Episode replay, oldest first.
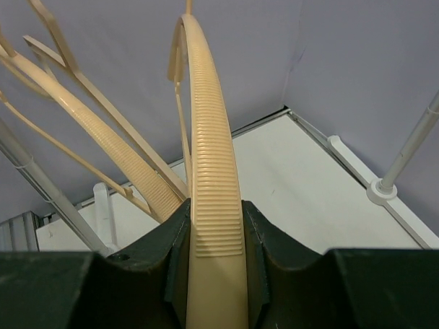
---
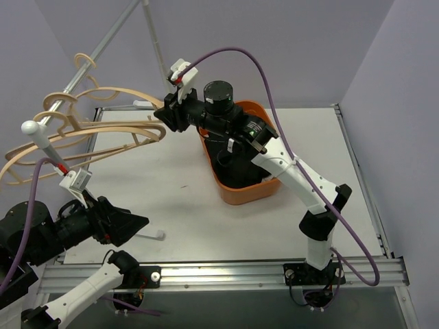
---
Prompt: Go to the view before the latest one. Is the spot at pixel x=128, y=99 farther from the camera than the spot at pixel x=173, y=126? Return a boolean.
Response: false

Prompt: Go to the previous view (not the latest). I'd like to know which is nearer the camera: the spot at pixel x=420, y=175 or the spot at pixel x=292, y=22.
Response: the spot at pixel x=420, y=175

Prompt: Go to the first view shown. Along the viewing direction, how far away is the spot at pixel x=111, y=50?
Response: 0.501 m

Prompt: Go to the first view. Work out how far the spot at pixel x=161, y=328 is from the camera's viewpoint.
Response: 0.070 m

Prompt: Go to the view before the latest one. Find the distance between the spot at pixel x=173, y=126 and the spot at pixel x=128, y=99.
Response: 0.145 m

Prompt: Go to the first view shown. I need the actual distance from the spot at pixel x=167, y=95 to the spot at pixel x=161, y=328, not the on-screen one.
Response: 0.602 m

